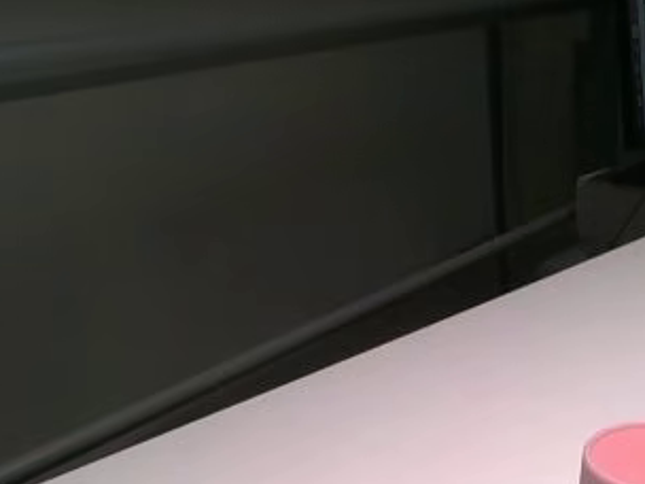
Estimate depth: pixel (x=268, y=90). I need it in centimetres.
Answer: 116.4 cm from the camera.
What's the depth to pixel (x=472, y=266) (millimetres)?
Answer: Estimated at 1234 mm.
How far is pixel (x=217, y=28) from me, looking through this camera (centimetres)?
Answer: About 84.1 cm.
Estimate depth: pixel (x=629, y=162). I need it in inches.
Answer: 57.1 in or so.
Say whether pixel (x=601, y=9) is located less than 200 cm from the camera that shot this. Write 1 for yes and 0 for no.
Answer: 1
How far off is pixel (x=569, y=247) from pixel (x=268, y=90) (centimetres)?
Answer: roughly 60.3 cm
